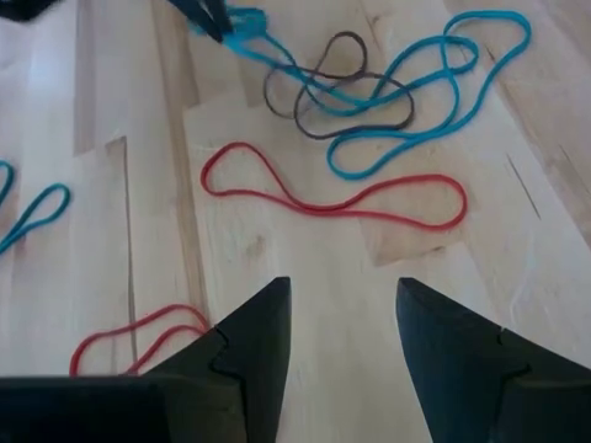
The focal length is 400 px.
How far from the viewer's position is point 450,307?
8.4 cm

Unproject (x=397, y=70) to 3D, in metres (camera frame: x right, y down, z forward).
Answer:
(0.059, -0.087, 0.228)

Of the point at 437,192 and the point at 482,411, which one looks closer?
the point at 482,411

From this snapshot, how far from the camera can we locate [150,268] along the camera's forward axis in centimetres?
22.6

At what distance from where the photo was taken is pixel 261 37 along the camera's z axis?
271 millimetres

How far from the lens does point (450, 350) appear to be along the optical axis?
0.07 m

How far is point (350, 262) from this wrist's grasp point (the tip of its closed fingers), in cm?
8.5

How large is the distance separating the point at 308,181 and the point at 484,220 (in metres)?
0.09

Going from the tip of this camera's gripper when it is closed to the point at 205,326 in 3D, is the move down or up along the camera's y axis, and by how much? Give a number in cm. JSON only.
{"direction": "down", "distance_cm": 3.3}

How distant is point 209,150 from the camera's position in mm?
246

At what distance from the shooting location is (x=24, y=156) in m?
0.30

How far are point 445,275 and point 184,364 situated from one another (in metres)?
0.14

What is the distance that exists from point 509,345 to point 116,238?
22.7 centimetres

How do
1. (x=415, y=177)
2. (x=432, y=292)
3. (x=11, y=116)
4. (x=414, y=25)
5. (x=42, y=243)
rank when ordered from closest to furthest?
(x=432, y=292), (x=415, y=177), (x=414, y=25), (x=42, y=243), (x=11, y=116)

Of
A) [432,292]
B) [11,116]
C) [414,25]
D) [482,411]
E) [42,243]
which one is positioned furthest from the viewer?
[11,116]

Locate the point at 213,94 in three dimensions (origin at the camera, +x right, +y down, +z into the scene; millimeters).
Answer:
(-53, -83, 264)

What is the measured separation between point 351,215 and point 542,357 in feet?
0.47

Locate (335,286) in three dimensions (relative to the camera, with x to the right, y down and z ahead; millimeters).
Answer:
(19, 31, 191)

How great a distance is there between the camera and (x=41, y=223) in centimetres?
26.5

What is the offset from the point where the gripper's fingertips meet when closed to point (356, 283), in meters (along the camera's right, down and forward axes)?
(0.015, 0.009, 0.079)

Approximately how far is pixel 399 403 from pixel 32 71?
37.1cm

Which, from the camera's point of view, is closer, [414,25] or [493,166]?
[493,166]

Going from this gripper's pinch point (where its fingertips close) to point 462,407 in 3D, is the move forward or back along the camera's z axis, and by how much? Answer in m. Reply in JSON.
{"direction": "back", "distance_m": 0.040}

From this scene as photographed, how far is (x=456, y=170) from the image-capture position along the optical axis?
0.639 feet

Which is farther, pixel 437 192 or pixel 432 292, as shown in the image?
pixel 437 192

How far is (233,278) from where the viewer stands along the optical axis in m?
0.21

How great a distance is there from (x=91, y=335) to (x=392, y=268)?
0.17 m
